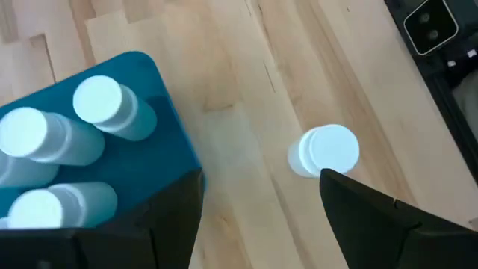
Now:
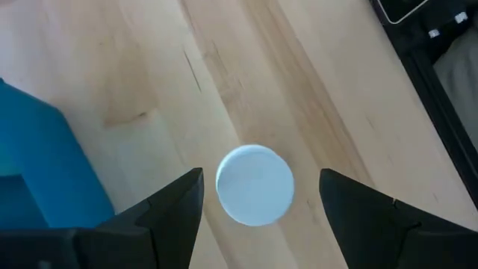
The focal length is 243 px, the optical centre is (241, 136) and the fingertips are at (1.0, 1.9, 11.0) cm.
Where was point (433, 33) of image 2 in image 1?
[451, 63]
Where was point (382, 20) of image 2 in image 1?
[412, 51]
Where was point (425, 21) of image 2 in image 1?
[445, 54]
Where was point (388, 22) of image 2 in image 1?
[416, 53]
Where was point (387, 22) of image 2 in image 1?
[415, 53]
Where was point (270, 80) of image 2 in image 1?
[326, 89]
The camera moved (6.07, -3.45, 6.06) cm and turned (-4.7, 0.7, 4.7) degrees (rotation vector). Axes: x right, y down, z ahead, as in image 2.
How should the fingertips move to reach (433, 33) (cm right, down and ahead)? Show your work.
In image 1: (451, 63)
Lens distortion: small, but the parallax is too slight for a reliable depth
Estimated depth ≈ 17.7 cm
Right of the camera ≈ 14.2 cm
Down from the camera ≈ -7.6 cm
Offset = (right, down, depth) − fingertips = (14.2, -7.6, 17.7) − (1.0, 1.9, 11.0) = (13.2, -9.5, 6.7) cm
Between the fingers? no
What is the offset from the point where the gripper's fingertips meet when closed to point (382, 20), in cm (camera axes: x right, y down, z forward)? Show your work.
In image 1: (412, 51)
Lens distortion: small, but the parallax is too slight for a reliable depth
Estimated depth ≈ 19.5 cm
Right of the camera ≈ 11.5 cm
Down from the camera ≈ -9.5 cm
Offset = (right, down, depth) − fingertips = (11.5, -9.5, 19.5) − (1.0, 1.9, 11.0) = (10.5, -11.4, 8.5) cm
Between the fingers? no
